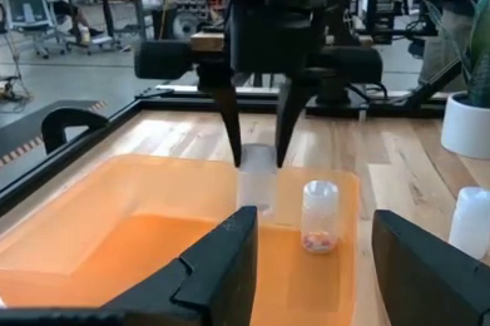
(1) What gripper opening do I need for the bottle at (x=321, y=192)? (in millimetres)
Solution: About 32 mm, judging by the image.
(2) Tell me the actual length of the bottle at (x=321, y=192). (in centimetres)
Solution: I make the bottle at (x=321, y=192) about 7 cm.
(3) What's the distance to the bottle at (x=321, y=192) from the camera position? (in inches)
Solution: 14 in or so.
